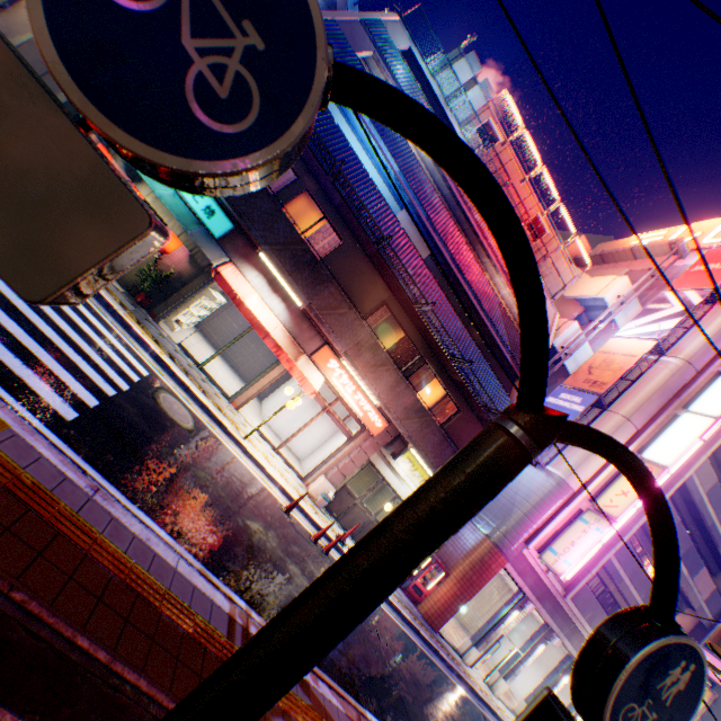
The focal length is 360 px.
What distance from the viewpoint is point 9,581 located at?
2.87 metres

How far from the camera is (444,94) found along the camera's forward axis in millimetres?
18766

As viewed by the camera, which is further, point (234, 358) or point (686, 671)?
point (234, 358)

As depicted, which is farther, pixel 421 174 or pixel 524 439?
pixel 421 174

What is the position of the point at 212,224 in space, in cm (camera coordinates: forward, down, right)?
(1161, -437, -477)

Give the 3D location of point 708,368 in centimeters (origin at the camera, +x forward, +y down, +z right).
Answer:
(1808, 42, 1743)

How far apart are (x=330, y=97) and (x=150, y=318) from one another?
42.5 ft

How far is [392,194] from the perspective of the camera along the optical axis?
15172 mm

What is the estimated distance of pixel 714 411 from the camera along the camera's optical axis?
17.0 meters

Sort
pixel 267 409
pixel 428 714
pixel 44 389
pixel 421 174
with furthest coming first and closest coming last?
pixel 267 409 → pixel 421 174 → pixel 428 714 → pixel 44 389

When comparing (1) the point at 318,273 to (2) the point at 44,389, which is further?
(1) the point at 318,273

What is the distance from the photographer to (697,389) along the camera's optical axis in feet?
60.7

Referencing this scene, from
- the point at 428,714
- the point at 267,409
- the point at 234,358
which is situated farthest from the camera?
the point at 234,358

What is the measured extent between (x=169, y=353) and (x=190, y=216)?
4349mm

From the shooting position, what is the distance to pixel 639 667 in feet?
4.50

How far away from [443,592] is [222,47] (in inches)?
766

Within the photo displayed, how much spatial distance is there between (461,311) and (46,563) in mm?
16027

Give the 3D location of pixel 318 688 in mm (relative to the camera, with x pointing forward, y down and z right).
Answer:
(5426, 4943, -636)

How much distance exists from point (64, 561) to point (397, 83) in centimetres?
1911

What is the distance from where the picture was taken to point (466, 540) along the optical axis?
17453mm

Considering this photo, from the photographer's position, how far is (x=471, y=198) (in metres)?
1.02

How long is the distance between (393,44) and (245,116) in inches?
822

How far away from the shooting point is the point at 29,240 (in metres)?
0.70
